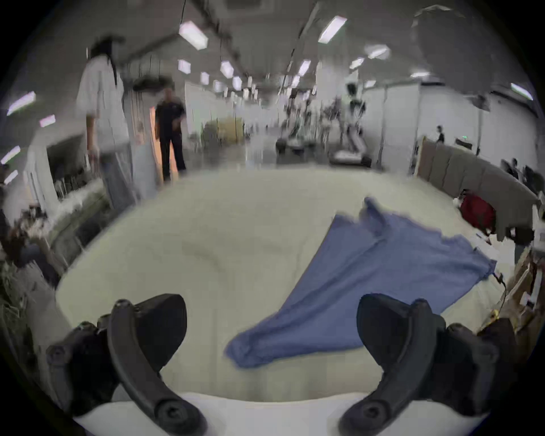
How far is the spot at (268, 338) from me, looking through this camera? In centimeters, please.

Its depth is about 21.7cm.

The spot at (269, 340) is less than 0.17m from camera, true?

No

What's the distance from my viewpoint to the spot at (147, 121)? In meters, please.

Estimated at 4.849m.

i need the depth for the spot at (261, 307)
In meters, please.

Its depth is about 0.275m.

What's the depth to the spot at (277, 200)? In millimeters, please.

It's 644mm away.

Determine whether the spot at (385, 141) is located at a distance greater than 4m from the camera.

No

